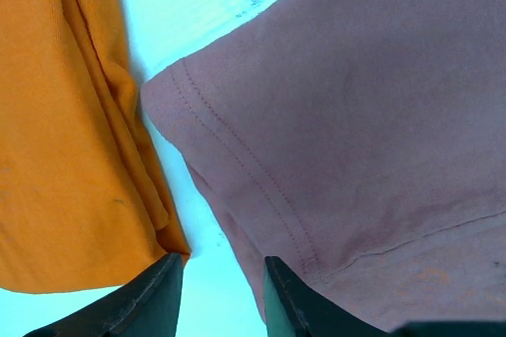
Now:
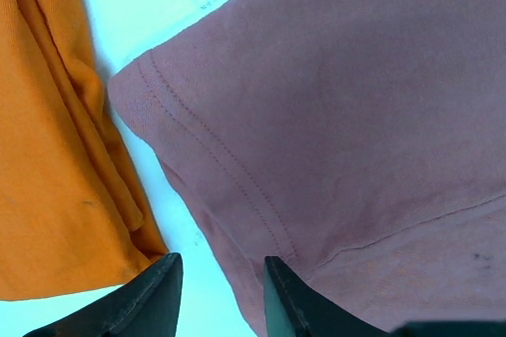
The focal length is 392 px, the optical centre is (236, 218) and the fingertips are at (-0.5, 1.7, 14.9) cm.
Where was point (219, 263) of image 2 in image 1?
[240, 265]
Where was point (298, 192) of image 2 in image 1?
[319, 197]
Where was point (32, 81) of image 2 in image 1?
[72, 82]
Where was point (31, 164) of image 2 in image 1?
[65, 161]
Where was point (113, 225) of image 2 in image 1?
[140, 224]
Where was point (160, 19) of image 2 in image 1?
[194, 27]
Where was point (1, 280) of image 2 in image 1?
[28, 273]
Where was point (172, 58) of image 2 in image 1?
[204, 66]
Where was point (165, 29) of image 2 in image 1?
[199, 37]
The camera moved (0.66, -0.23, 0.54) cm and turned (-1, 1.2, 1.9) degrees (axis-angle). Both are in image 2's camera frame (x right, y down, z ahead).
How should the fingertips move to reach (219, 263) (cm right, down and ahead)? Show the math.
Match in image 1: (240, 265)
Lens distortion: small, but there's too little parallax to triangulate reliably
Depth by eye ≈ 19.8 cm
Right of the camera = (x − centre x) × depth ÷ focal length = (219 − 236) × 19.8 ÷ 392 = -0.9 cm
Down from the camera = (y − centre y) × depth ÷ focal length = (263 − 218) × 19.8 ÷ 392 = 2.3 cm
From the fingertips = (right, down, depth) − fingertips = (-0.9, 2.3, 19.8) − (-0.5, 1.7, 14.9) = (-0.4, 0.6, 4.9) cm
Is that point where the fingertips would close? no
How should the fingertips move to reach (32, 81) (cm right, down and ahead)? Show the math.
Match in image 1: (72, 82)
Lens distortion: small
With the camera's turn undone = (72, 82) rotated by (1, -1.2, -1.9) degrees = (57, 79)
Shift in x = 57 − 32 = 25 px
Pixels from centre = 57 − 236 = -179 px
Depth = (focal length × move right − pixels from centre × move ahead) ÷ shift = (392 × 0.66 − (-179) × 0.54) ÷ 25 = (258.72 − (-96.66)) ÷ 25 = 355.38 ÷ 25 = 14.2 cm
Right of the camera ≈ -7.5 cm
Down from the camera ≈ -5.1 cm
From the fingertips = (right, down, depth) − fingertips = (-7.5, -5.1, 14.2) − (-0.5, 1.7, 14.9) = (-7.0, -6.8, -0.7) cm
Is that point where the fingertips would close? no
